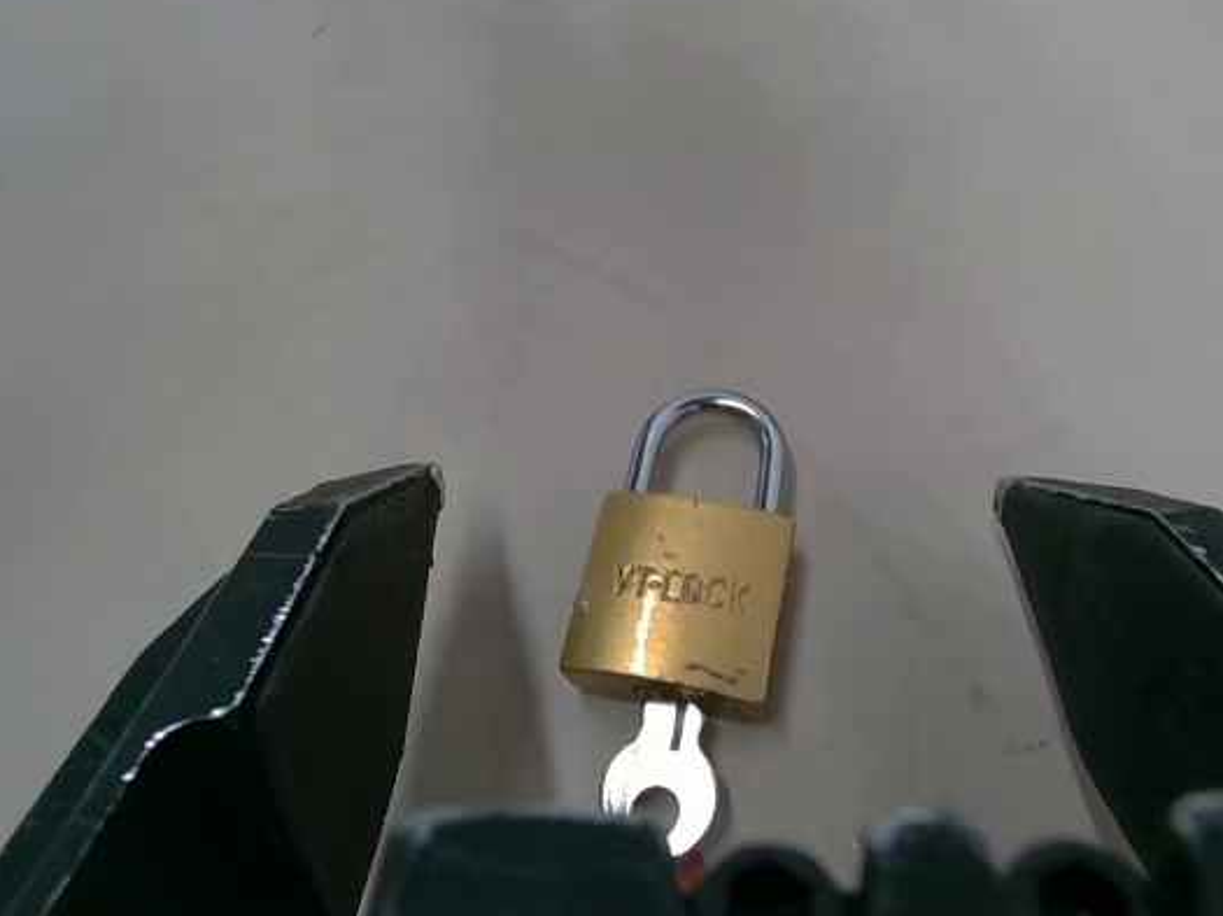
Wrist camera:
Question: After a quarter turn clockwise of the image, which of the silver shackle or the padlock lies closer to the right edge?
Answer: the silver shackle

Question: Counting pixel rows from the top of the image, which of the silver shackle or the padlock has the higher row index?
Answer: the padlock

